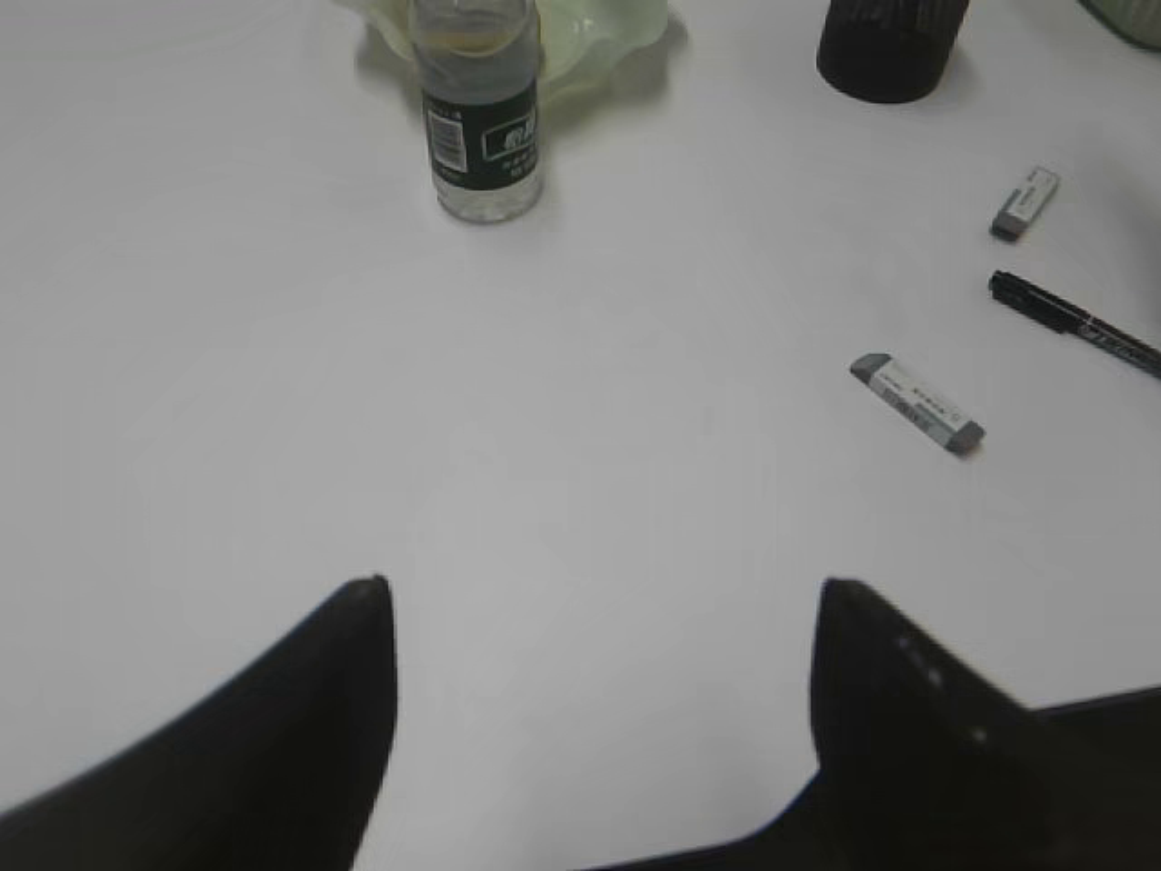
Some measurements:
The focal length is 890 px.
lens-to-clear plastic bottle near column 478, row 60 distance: 40.9 cm
